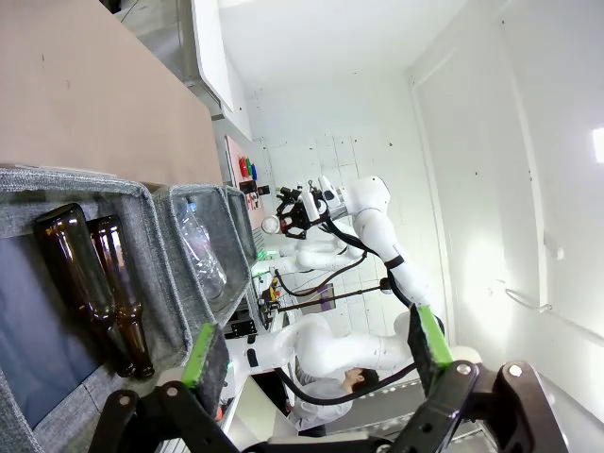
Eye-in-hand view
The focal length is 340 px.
i need the depth for the surface at column 288, row 137 3.66 meters
i need the depth for the surface at column 276, row 296 2.60 meters
i need the depth for the surface at column 175, row 290 0.39 meters
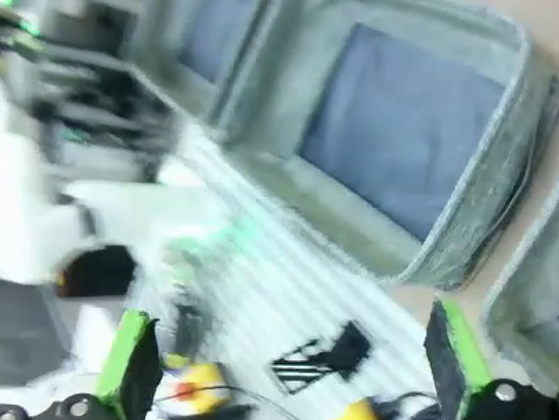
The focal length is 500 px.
i need the depth for the surface at column 137, row 197 0.86 meters
i need the depth for the surface at column 267, row 75 0.54 meters
i need the depth for the surface at column 79, row 38 2.01 meters
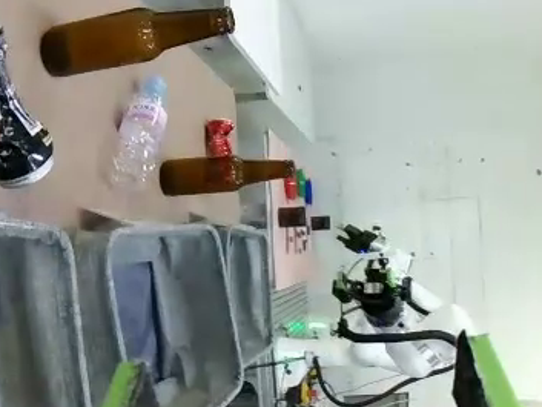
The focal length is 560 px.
i need the depth for the surface at column 138, row 198 0.71 meters
i need the depth for the surface at column 423, row 97 3.64 meters
i need the depth for the surface at column 467, row 220 3.49 meters
